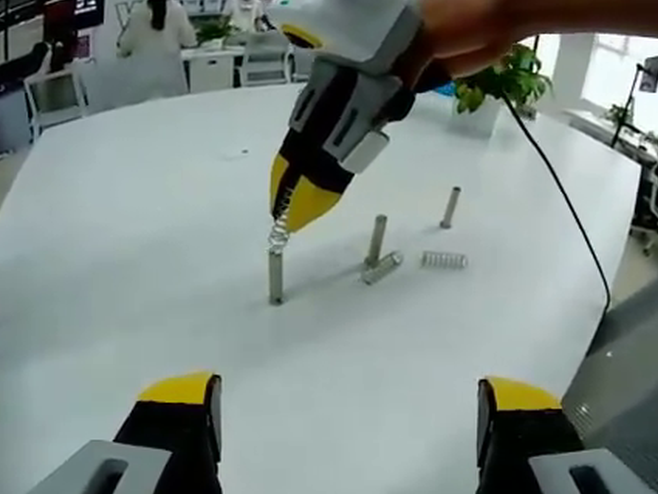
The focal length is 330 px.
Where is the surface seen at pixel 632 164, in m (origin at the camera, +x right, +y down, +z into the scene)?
(1.484, -0.387, 1.053)

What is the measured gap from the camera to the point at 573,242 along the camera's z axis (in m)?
0.42

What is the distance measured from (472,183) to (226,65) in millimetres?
2762

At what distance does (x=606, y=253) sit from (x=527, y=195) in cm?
19.2

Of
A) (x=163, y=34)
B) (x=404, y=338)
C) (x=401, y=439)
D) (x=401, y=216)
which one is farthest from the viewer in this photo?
(x=163, y=34)

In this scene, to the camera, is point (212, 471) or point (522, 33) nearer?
point (212, 471)

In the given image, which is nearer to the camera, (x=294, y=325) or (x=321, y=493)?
(x=321, y=493)

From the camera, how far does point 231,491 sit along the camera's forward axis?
0.16 metres

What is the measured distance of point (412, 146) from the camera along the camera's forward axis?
668 millimetres

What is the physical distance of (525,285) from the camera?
0.33 meters

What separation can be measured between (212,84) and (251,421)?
3.02m

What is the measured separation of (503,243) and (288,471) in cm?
37.8

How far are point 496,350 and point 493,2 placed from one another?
0.930 ft

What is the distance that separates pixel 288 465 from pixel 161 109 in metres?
0.94

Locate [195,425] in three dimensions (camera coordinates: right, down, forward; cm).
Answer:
(-3.7, 4.8, 7.5)

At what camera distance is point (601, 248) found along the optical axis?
0.41 m

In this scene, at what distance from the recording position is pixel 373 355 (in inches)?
10.11

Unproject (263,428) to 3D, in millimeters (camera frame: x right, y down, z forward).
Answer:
(-47, 125, 199)

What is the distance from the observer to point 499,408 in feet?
0.27

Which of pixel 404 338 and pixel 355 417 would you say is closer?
pixel 355 417

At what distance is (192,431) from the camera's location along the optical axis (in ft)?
0.24

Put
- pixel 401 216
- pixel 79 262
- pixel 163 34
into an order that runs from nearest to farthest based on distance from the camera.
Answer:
pixel 79 262
pixel 401 216
pixel 163 34

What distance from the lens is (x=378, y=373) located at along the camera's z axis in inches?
9.55
